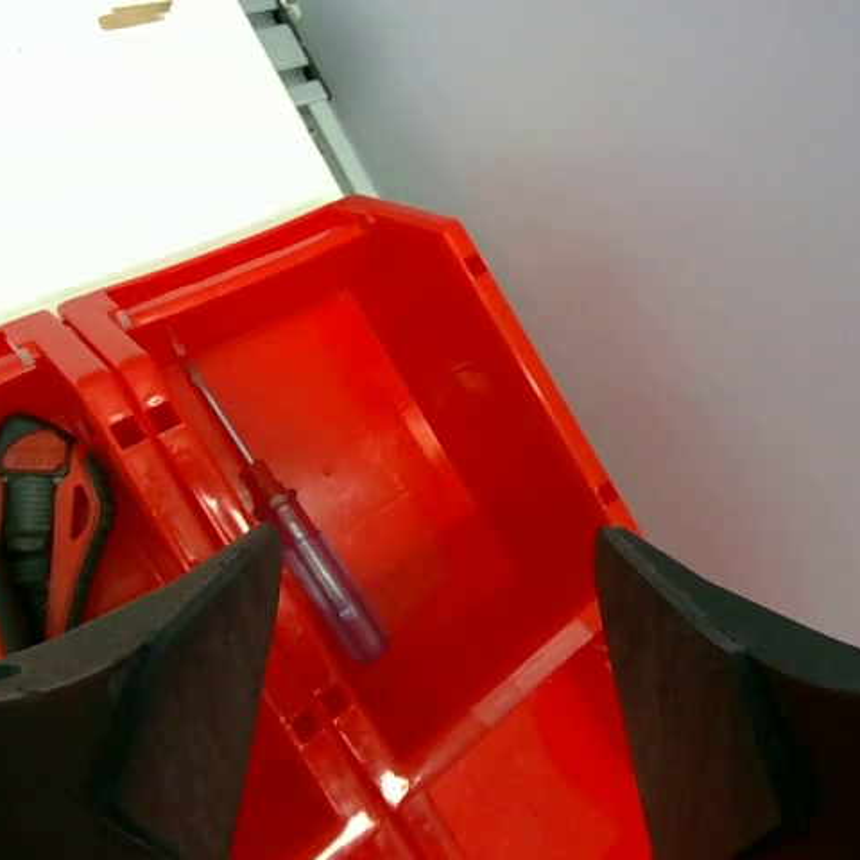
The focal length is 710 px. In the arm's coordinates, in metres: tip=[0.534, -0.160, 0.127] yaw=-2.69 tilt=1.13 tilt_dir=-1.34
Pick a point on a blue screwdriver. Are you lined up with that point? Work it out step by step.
Blue screwdriver: at (305, 565)
Where the gripper would land, going straight down: (299, 572)
Offset right in the image ≈ 0.003 m
Offset up in the image ≈ 0.003 m
Image right, in the arm's axes = (cos(yaw), sin(yaw)) = (cos(-2.69), sin(-2.69)) = (-0.900, -0.436)
Image up, in the arm's axes = (-sin(yaw), cos(yaw)) = (0.436, -0.900)
Move = offset right × image right + offset up × image up = 0.003 × (-0.900, -0.436) + 0.003 × (0.436, -0.900) = (-0.001, -0.004) m
Target = tip + move = (0.534, -0.160) + (-0.001, -0.004) = (0.533, -0.164) m
Length of the move = √((-0.001)² + (-0.004)²) = 0.004 m
Lined up (within 0.02 m)? 0.004 < 0.02, so yes
